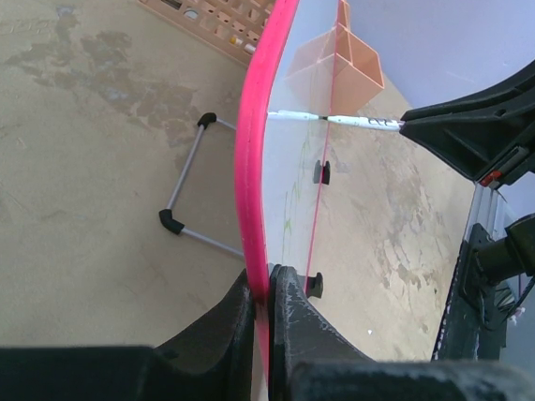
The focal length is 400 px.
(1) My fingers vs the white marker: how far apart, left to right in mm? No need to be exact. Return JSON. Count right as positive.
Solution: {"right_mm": 97}
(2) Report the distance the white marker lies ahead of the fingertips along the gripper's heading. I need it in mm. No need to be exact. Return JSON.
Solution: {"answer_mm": 223}
